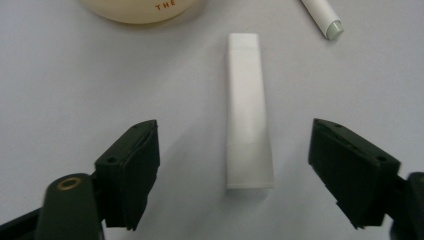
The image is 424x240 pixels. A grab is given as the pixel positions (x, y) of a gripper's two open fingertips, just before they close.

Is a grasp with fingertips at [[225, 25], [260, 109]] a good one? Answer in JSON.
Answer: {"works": false, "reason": "finger_hits_object"}

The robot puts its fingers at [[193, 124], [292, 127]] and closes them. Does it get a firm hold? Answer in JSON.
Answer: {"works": true}

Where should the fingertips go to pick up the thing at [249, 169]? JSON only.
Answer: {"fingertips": [[206, 111], [277, 111]]}

